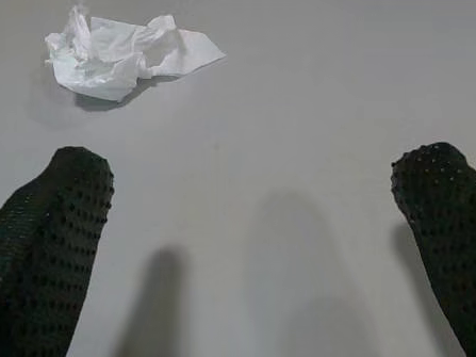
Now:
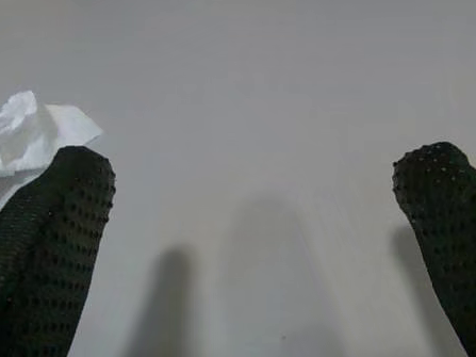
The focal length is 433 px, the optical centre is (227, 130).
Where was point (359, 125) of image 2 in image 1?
[467, 54]
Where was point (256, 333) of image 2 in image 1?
hidden
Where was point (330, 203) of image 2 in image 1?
[452, 113]
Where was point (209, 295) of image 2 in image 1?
[350, 182]
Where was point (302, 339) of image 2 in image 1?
hidden
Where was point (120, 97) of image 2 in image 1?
[224, 38]
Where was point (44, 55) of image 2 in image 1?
[139, 9]
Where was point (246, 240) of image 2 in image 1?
[376, 141]
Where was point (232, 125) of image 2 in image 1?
[340, 56]
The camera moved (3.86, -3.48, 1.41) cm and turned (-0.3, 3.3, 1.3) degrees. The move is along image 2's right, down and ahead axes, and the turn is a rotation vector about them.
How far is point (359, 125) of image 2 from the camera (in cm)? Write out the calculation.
Match in image 1: (467, 54)
Lens distortion: small
With the camera's turn undone = (467, 54) rotated by (0.3, -3.3, -1.3) degrees = (434, 49)
Parallax in y = 49 - 125 = -76 px
Pixels from centre = 49 - 130 = -81 px
Depth = (focal length × move down - pixels from centre × move ahead) / parallax = (433 × (-3.48) - (-81) × 1.41) / (-76) = (-1506.84 - (-114.21)) / (-76) = -1392.63 / (-76) = 18.3 cm
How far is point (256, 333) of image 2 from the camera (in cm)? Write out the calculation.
Match in image 1: hidden, so can't triangulate
Depth ≈ 12.0 cm
